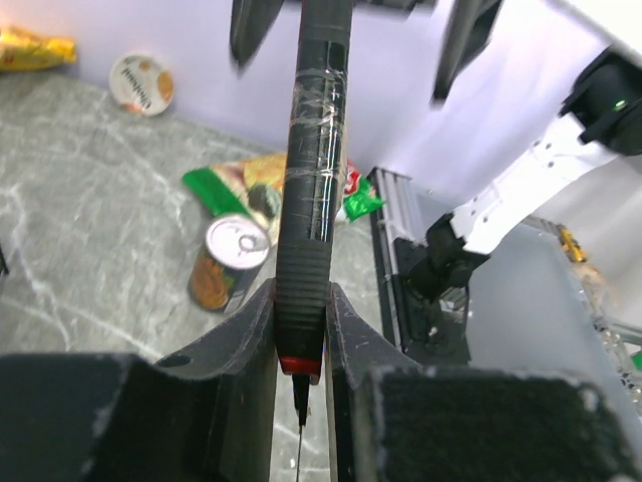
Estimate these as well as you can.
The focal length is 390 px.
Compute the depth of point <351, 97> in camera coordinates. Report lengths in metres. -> 0.706 m.
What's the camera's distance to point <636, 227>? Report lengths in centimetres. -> 93.9 cm.
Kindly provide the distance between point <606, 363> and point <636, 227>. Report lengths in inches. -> 14.9 in.
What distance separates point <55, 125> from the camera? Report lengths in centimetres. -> 55.3 cm.
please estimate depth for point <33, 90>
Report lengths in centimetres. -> 57.3 cm.
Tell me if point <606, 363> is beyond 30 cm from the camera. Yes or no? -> Yes.
